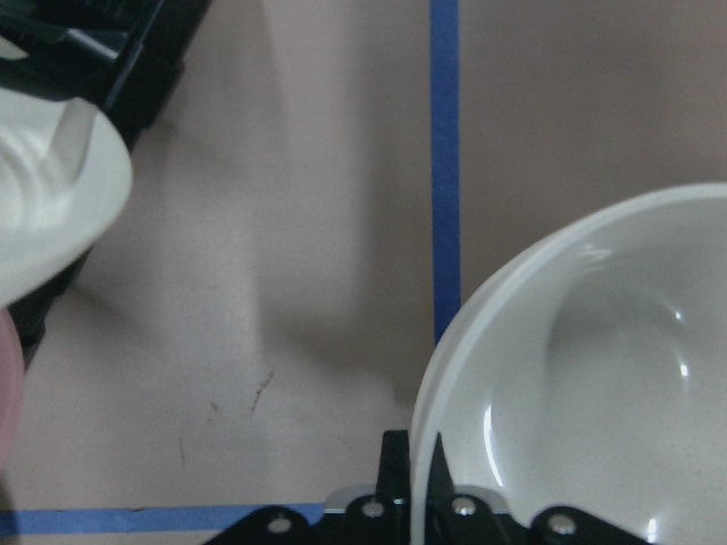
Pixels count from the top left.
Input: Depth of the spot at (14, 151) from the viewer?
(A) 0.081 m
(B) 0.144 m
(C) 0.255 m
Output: B
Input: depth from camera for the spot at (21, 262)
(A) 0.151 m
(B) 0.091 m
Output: B
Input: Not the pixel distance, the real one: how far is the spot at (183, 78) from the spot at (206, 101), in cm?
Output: 1.1 cm
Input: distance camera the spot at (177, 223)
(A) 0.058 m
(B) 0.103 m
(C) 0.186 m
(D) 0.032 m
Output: C
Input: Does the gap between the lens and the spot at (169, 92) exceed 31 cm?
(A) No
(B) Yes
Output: A
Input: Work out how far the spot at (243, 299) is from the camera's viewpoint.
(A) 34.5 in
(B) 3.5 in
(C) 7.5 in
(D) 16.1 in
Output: C
